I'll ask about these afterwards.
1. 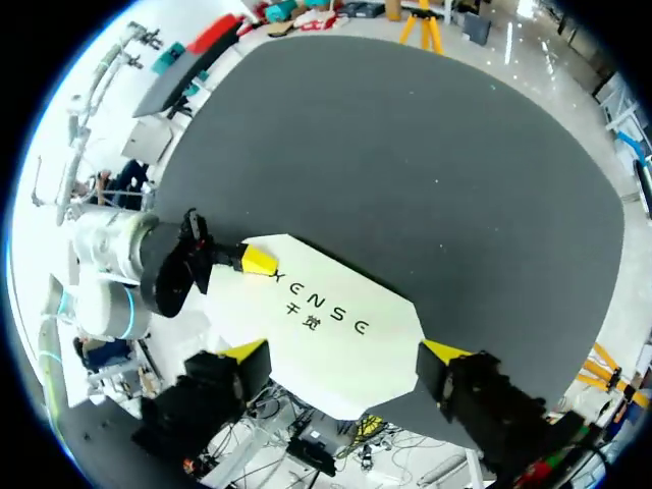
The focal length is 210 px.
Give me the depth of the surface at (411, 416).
It's roughly 275mm from the lens.
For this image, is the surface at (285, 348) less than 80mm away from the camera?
No.
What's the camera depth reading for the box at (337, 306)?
I'd estimate 226mm.
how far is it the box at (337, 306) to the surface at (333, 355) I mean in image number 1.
Around 57mm.
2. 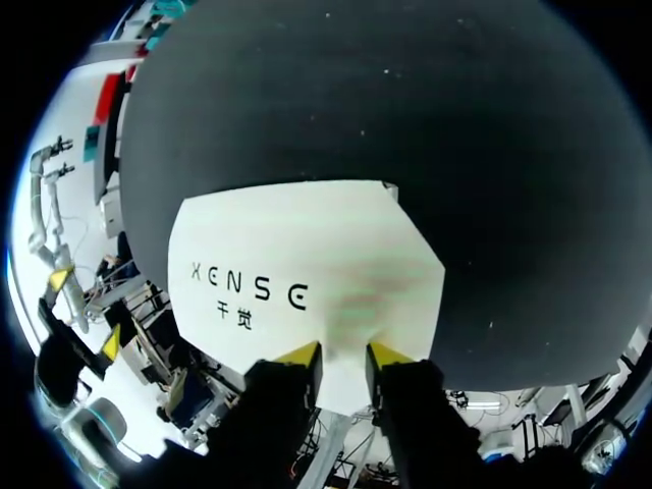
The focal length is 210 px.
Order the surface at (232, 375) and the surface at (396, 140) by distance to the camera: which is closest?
It looks like the surface at (396, 140) is nearer.
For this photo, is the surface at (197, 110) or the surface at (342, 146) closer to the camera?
Should be the surface at (342, 146).
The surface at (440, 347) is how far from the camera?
Maybe 170mm.
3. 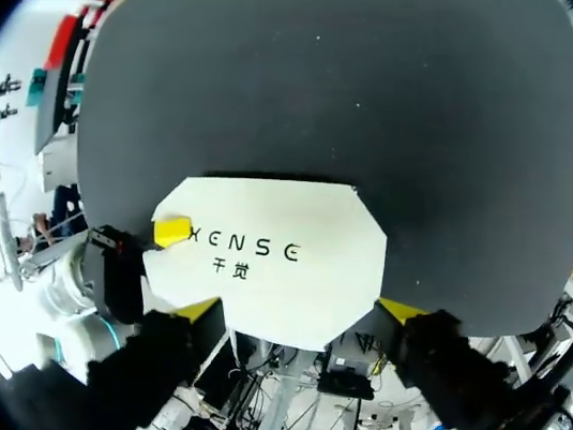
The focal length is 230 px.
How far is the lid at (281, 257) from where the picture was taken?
Maybe 195mm.
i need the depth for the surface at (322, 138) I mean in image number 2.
142mm or so.
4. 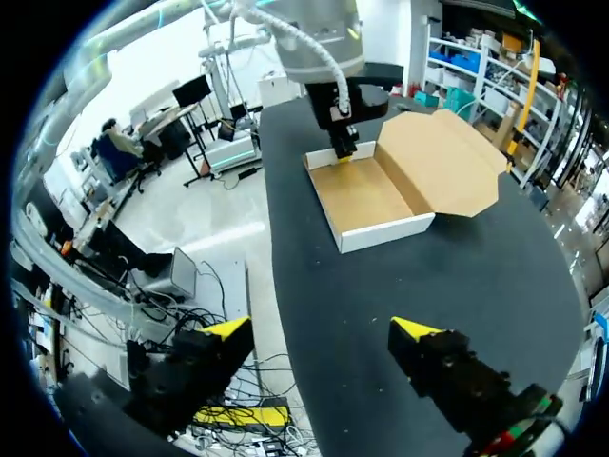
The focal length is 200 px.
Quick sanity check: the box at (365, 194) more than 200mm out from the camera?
Yes.
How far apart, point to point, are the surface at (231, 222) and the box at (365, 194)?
They're about 1234mm apart.
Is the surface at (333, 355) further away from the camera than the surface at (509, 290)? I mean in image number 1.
No.
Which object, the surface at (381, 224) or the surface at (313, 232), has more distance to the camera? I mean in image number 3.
It would be the surface at (381, 224).
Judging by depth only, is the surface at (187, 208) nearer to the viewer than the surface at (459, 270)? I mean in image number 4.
No.
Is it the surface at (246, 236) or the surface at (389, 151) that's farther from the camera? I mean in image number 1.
The surface at (246, 236) is the farther one.
